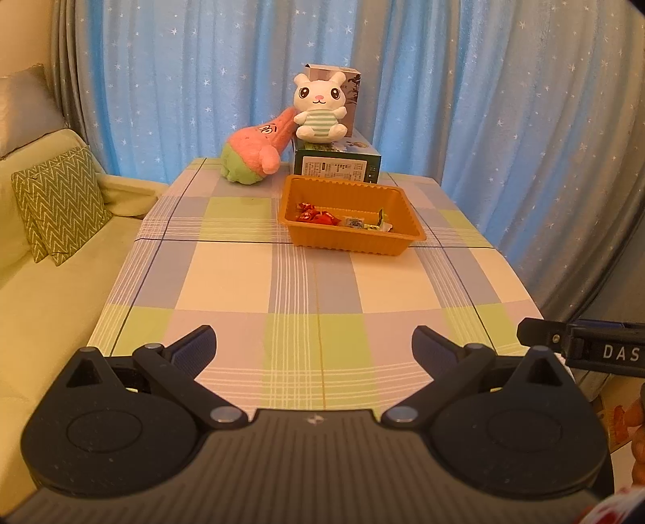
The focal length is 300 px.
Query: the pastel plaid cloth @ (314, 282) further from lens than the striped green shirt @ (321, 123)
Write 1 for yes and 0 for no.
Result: 0
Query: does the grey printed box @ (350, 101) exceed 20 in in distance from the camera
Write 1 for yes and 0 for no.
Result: 1
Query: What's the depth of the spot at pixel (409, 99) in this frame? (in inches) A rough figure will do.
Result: 35 in from the camera.
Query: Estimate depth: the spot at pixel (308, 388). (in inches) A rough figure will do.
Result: I'd say 14 in.
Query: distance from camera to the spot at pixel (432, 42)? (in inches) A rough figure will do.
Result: It's 28 in away.
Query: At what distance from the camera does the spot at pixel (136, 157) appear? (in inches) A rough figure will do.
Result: The spot at pixel (136, 157) sits about 46 in away.
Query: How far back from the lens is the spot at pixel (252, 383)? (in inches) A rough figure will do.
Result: Close to 14 in.
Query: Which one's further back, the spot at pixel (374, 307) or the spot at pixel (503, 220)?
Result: Farther: the spot at pixel (503, 220)
